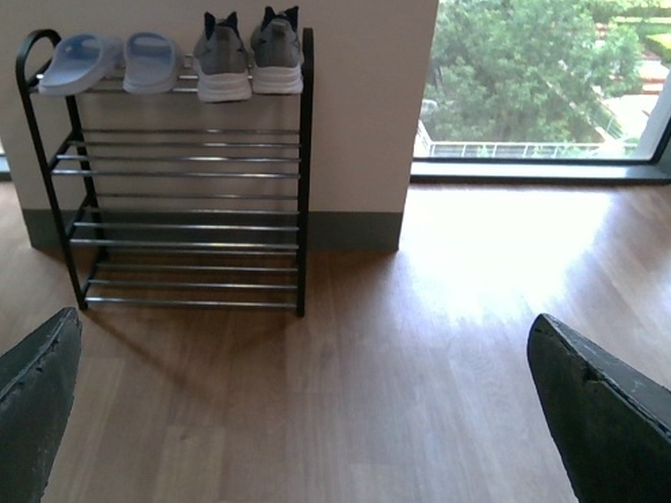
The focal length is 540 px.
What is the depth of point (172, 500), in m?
0.812
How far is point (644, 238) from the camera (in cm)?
137.5
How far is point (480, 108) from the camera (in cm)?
156.3
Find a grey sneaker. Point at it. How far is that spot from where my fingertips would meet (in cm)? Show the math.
Where the fingertips would meet: at (303, 327), depth ≈ 10.0 cm
Grey sneaker: at (221, 54), depth ≈ 89.2 cm
Ahead = object depth − fingertip depth = 89.2 − 10.0 = 79.2 cm
Right of the fingertips ≈ -7.5 cm
Down from the fingertips ≈ -27.4 cm
Distance = √(ahead² + right² + down²) = √(79.2² + (-7.5)² + (-27.4)²) = 84.1 cm
